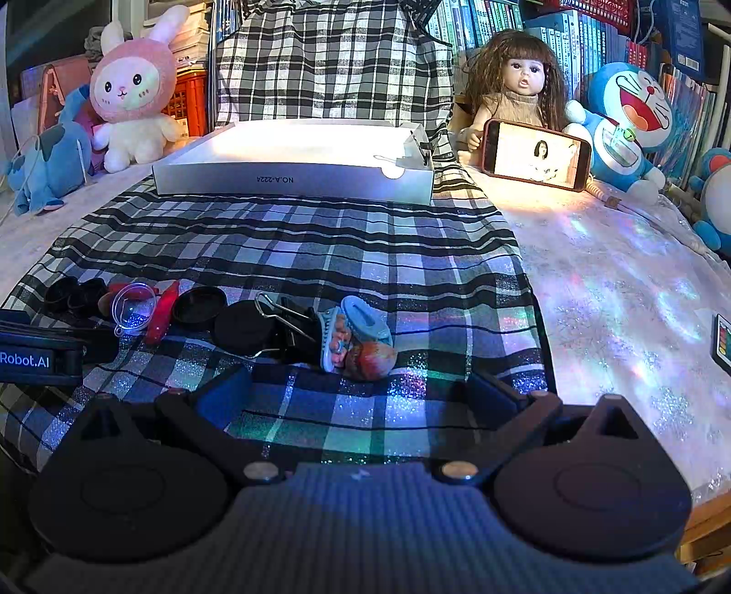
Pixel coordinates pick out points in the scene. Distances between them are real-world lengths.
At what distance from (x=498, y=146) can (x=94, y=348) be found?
1.547 feet

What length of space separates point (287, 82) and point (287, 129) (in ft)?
0.279

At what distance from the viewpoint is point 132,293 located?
0.182m

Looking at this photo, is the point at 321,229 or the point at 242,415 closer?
the point at 242,415

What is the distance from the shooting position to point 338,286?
0.683 ft

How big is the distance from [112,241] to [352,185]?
0.773 feet

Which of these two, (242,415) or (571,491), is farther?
(242,415)

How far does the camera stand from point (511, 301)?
0.196m

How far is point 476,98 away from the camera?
17.65 inches

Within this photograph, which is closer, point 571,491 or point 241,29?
point 571,491

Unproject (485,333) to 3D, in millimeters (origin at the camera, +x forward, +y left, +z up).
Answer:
(177, -68, -24)

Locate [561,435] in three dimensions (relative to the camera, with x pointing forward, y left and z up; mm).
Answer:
(74, -54, -39)

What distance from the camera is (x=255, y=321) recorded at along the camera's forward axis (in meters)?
0.171

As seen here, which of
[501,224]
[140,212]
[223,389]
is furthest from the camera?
[140,212]

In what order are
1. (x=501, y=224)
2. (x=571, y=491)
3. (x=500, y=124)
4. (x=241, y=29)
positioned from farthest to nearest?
1. (x=241, y=29)
2. (x=500, y=124)
3. (x=501, y=224)
4. (x=571, y=491)

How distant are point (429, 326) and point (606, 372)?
0.113 m

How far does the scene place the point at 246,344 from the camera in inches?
6.31

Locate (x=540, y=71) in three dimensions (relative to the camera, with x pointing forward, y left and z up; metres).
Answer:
(0.372, -0.263, 0.321)

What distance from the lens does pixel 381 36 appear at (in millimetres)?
429

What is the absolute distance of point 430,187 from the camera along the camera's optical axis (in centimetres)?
29.8

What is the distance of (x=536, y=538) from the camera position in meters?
0.036

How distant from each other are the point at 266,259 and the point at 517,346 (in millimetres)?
167

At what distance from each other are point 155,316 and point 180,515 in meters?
0.160
